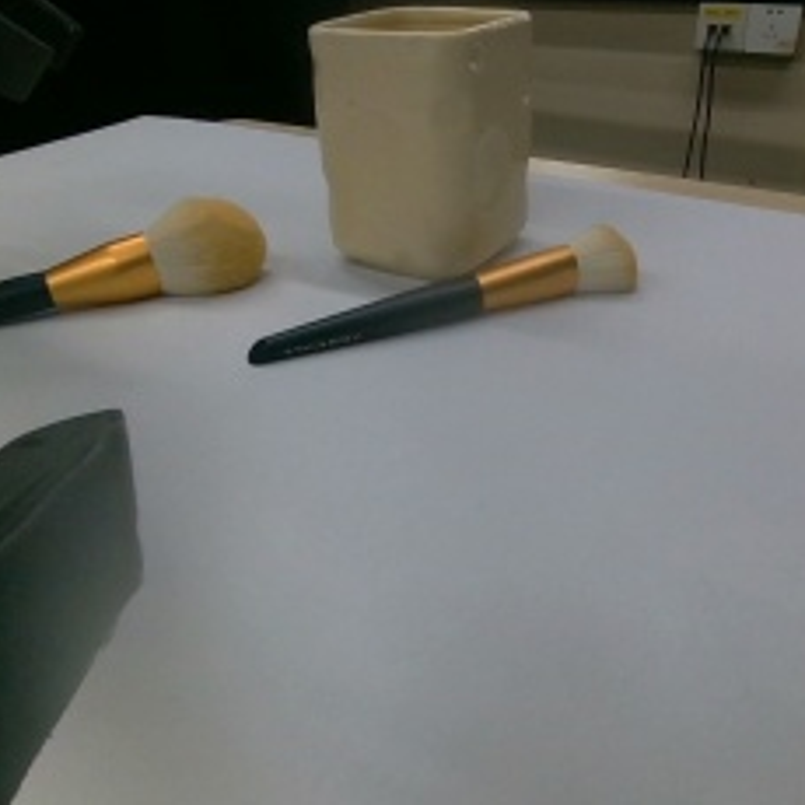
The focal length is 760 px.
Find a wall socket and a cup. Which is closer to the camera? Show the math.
Wall socket: pixel (754, 26), depth ≈ 131.2 cm
Cup: pixel (418, 64), depth ≈ 30.1 cm
Comparison: 30.1 < 131.2
Answer: cup
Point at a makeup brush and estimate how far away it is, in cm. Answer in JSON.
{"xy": [197, 253], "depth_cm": 34.1}
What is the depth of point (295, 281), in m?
0.365
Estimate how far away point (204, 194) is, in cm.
48.8
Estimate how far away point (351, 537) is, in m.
0.214
